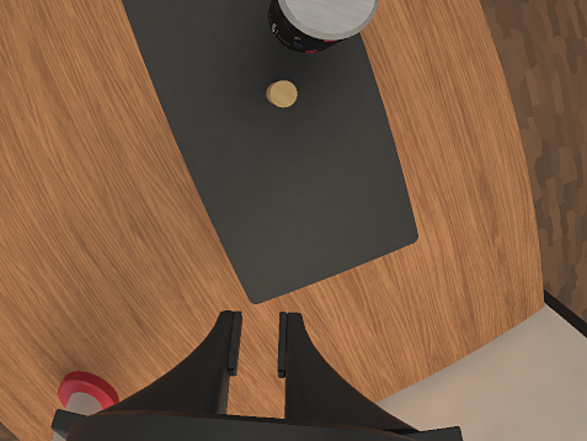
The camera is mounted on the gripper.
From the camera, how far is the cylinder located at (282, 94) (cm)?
Roughly 29.6cm
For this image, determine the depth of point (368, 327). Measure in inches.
Roughly 18.1in
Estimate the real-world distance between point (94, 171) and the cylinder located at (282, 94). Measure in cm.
Roughly 21.4cm
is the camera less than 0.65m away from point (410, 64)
Yes
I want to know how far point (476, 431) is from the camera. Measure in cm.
Roughly 39.7cm
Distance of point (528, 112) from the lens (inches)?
Roughly 46.4in
